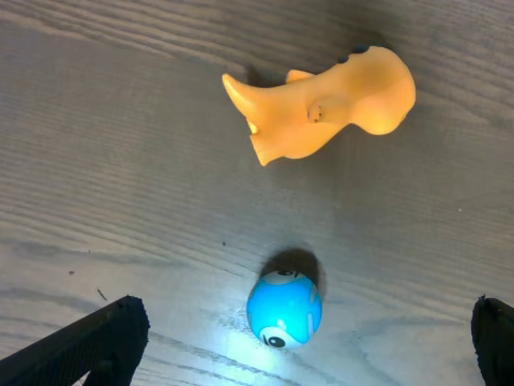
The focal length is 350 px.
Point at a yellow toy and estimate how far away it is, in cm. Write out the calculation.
Pixel: (297, 113)
Endpoints: (246, 119), (414, 86)
Apparent span = sqrt((414 - 246)^2 + (119 - 86)^2) = 171 px
Physical span ≈ 13.1 cm
Distance = focal length * physical span / apparent span = 350 * 13.1 / 171 = 26.8 cm
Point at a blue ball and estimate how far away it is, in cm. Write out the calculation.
Pixel: (285, 300)
Endpoints: (284, 270), (284, 346)
Apparent span = 346 - 270 = 76 px
Physical span ≈ 5.5 cm
Distance = focal length * physical span / apparent span = 350 * 5.5 / 76 = 25.3 cm
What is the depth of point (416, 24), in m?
0.323
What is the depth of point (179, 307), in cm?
30.5
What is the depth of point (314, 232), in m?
0.311
